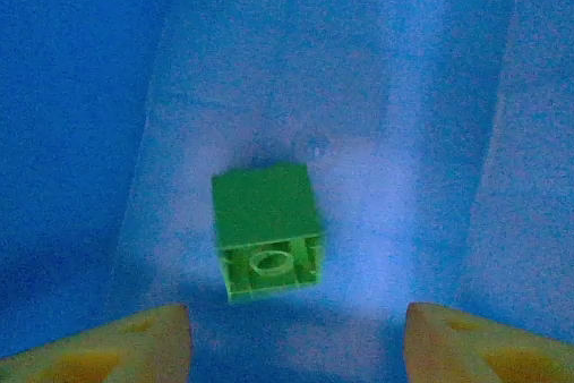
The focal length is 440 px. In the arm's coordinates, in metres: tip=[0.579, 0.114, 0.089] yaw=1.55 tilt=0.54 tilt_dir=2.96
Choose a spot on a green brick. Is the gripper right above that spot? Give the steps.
Green brick: pixel (270, 232)
Spot straight below the gripper: (282, 279)
Error right in the picture ≈ -0.004 m
Error up in the picture ≈ 0.017 m
Picture right, in the arm's axes = (cos(yaw), sin(yaw)) = (cos(1.55), sin(1.55)) = (0.021, 1.000)
Picture up, in the arm's axes = (-sin(yaw), cos(yaw)) = (-1.000, 0.021)
Move = error right * picture right + error up * picture up = -0.004 * (0.021, 1.000) + 0.017 * (-1.000, 0.021) = (-0.017, -0.004) m
Goal = tip + move = (0.579, 0.114) + (-0.017, -0.004) = (0.562, 0.110) m
Distance to move = sqrt((-0.017)^2 + (-0.004)^2) = 0.017 m
Lined up (within 0.02 m)? 0.017 < 0.02, so yes
